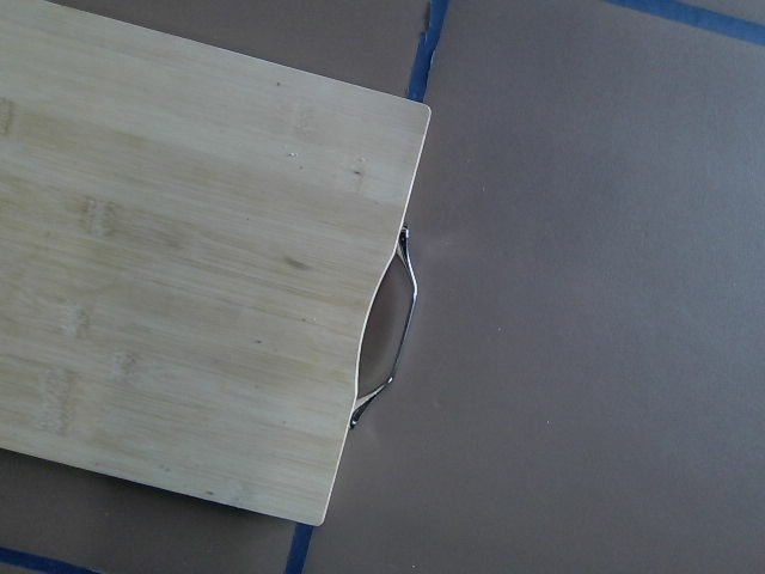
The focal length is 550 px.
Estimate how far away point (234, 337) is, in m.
0.30
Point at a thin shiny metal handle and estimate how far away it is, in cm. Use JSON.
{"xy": [402, 250], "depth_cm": 31.0}
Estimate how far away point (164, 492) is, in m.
0.32
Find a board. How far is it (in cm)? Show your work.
Position in the image: (203, 197)
Opposite edges: (106, 473), (217, 49)
Size in the image = √((217 − 106)² + (473 − 49)²) = 438 px
True size ≈ 24.1 cm
Depth = focal length × true size ÷ size in the image = 550 × 24.1 ÷ 438 = 30.3 cm
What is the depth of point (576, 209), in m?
0.31
